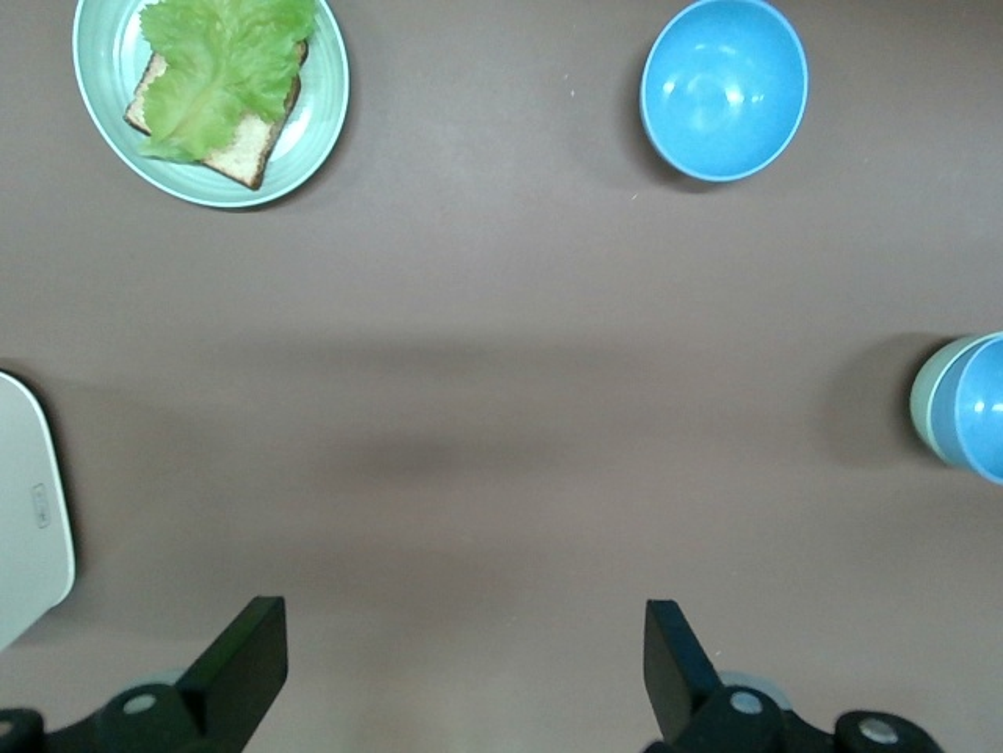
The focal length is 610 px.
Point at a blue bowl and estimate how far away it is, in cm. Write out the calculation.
Location: (726, 71)
Opposite edges: (641, 90), (807, 90)
Size in the image = 807 - 641 = 166 px
Real size ~ 13.0 cm
Distance from the camera = focal length * real size / size in the image = 610 * 13.0 / 166 = 47.8 cm
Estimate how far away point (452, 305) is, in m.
0.535
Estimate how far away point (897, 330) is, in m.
0.581
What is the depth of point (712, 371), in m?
0.574
